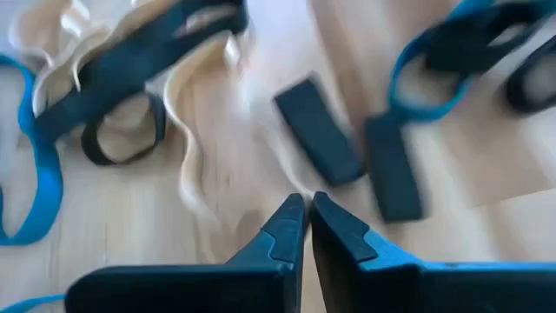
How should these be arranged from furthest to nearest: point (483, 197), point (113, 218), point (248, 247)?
point (113, 218), point (483, 197), point (248, 247)

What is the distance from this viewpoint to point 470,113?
0.156 metres

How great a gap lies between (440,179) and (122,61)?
0.193 metres

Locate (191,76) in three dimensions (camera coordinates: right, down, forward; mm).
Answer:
(-61, -53, 188)

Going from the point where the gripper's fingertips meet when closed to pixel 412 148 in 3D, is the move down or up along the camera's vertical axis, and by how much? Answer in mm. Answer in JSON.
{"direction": "up", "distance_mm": 23}

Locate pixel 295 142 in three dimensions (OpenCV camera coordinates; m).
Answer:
(0.007, -0.008, 0.164)

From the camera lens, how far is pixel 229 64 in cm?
18.8

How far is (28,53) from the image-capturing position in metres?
0.202

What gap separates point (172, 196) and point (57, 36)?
0.169 meters

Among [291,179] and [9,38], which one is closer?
[291,179]

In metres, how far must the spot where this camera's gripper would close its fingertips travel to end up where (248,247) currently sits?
0.048

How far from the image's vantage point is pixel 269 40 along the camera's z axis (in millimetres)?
191

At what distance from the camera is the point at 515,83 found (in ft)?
0.489

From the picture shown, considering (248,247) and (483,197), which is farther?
(483,197)

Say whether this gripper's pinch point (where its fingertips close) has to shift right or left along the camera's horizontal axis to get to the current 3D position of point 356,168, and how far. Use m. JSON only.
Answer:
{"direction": "right", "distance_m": 0.026}

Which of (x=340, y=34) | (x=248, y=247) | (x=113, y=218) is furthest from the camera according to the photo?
(x=340, y=34)

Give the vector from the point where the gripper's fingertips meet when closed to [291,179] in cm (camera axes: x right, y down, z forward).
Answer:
(-0.6, -0.6, 4.8)

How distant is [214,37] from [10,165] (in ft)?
0.516

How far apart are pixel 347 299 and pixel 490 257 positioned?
11.0cm

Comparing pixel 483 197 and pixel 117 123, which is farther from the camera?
pixel 117 123

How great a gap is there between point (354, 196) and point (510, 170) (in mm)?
80

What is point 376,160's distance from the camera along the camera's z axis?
138 mm

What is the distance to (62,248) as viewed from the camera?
0.160 metres

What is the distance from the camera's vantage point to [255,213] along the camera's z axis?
153mm

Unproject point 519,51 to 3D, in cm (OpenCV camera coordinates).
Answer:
(13.9, -6.2, 16.4)

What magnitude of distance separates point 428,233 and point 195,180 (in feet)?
0.421

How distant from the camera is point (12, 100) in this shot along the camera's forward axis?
0.201 m
